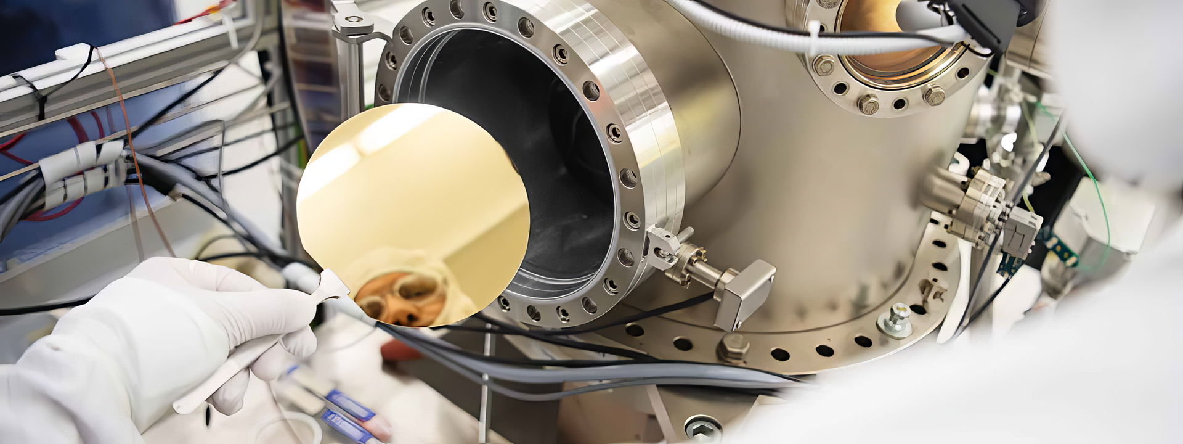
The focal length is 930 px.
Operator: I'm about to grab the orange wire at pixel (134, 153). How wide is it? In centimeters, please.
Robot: 0.2
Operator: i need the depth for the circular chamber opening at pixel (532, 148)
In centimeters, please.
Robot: 49.4
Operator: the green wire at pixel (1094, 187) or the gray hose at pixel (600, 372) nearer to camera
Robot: gray hose
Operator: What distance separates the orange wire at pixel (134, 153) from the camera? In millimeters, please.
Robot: 505
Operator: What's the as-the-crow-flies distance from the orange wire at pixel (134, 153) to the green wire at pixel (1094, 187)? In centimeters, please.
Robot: 54.9
